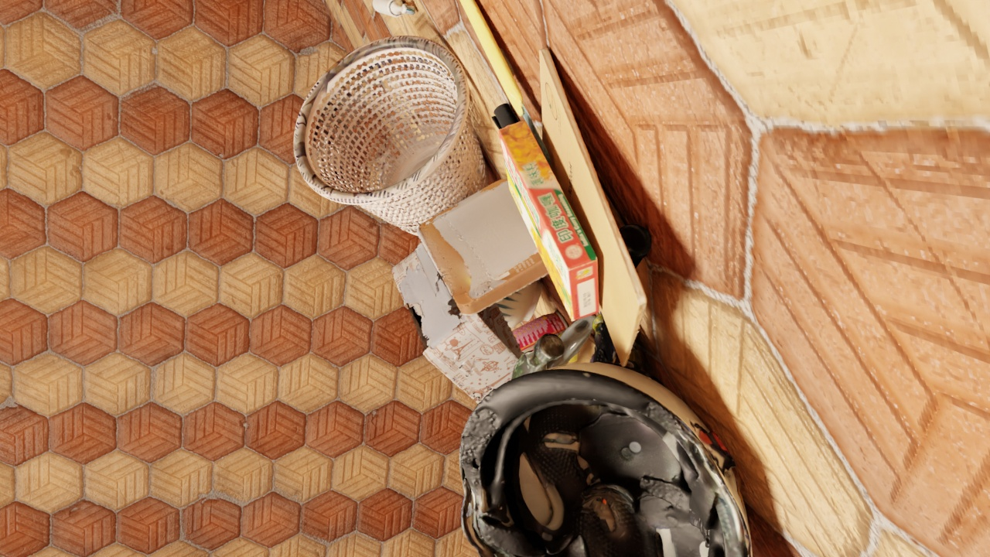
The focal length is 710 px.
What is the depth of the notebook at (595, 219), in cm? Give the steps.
Opposite edges: (541, 50), (635, 341)
Actual span: about 23.1 cm
Span in the image = sqrt((635 - 541)^2 + (341 - 50)^2) = 306 px
Depth = focal length * actual span / span in the image = 710 * 23.1 / 306 = 53.6 cm
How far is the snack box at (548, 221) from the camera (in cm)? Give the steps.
Opposite edges: (503, 126), (596, 313)
Actual span: about 17.1 cm
Span in the image = sqrt((596 - 503)^2 + (313 - 126)^2) = 209 px
Depth = focal length * actual span / span in the image = 710 * 17.1 / 209 = 58.1 cm
